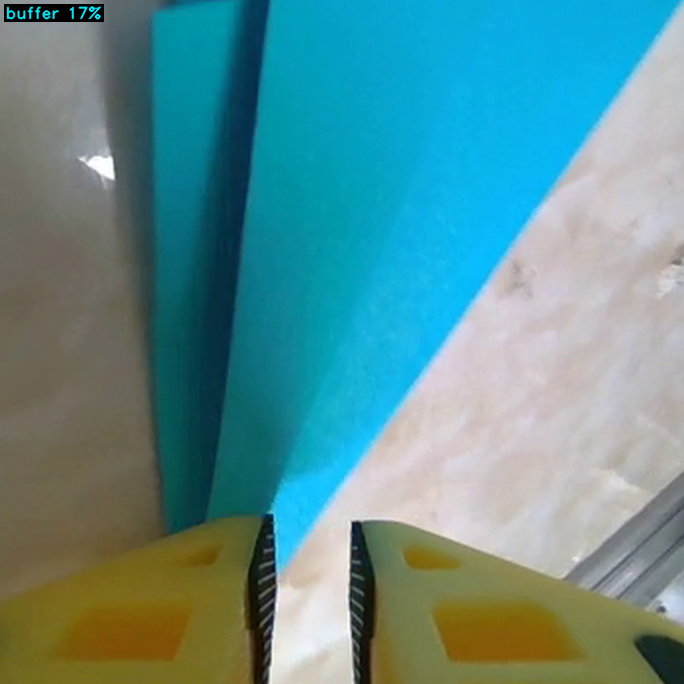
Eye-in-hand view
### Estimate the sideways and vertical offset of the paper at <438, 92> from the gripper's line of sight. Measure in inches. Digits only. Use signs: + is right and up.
[0.6, 2.0]

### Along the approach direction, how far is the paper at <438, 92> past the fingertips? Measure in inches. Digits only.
0.8

